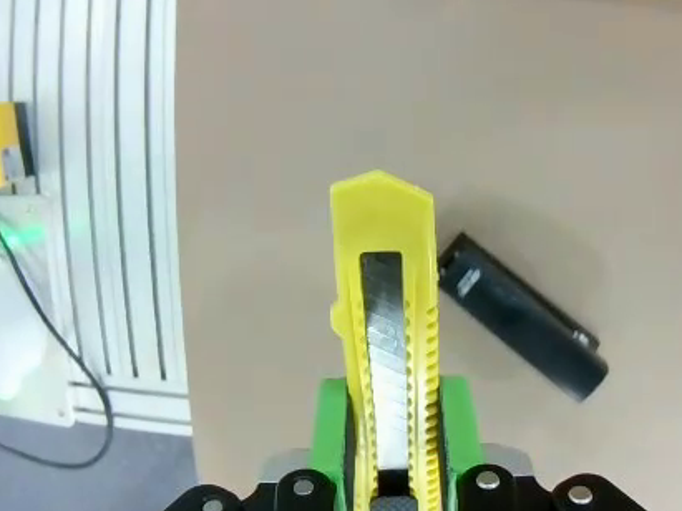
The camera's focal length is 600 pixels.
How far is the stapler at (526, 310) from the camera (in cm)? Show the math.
Physical size ≈ 3.4 cm
Endpoints: (502, 341), (540, 294)
Size in pixels = √((540 − 502)² + (341 − 294)²) = 60 px
Distance from the camera = focal length × physical size / size in pixels = 600 × 3.4 / 60 = 34.0 cm
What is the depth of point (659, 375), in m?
0.384
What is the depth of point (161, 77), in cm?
47.9
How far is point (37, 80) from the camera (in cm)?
48.1
